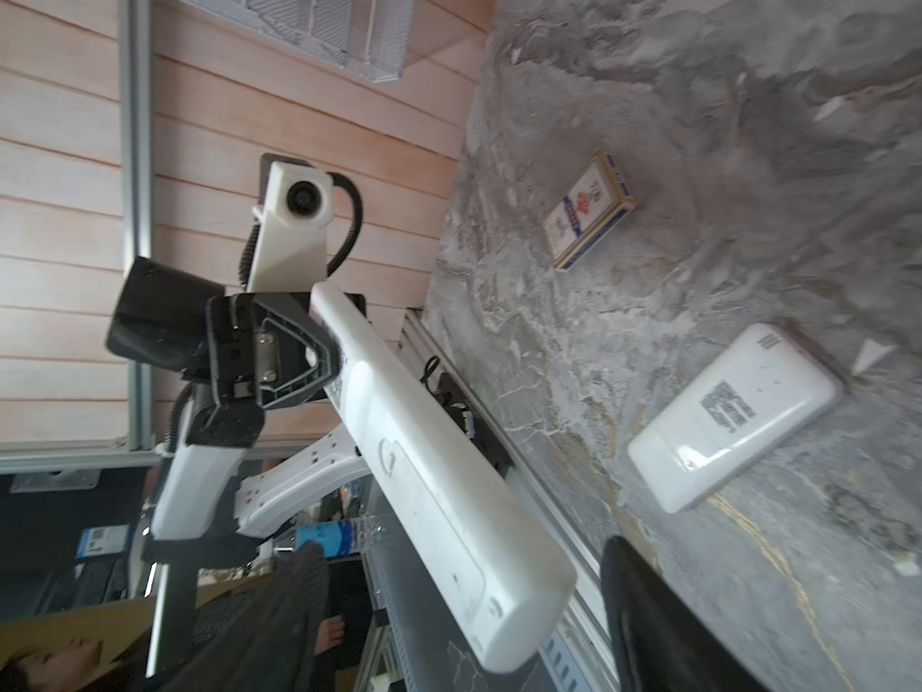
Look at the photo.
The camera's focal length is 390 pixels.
Input: In which direction and by how much should the end effector translate sideways to align with the long white remote in metres? Format: JSON Count right as positive.
Output: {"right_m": -0.005}
Input: Tell me the along-axis distance from the gripper's tips to the long white remote. In metres, please. Format: JSON
Output: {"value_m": 0.031}
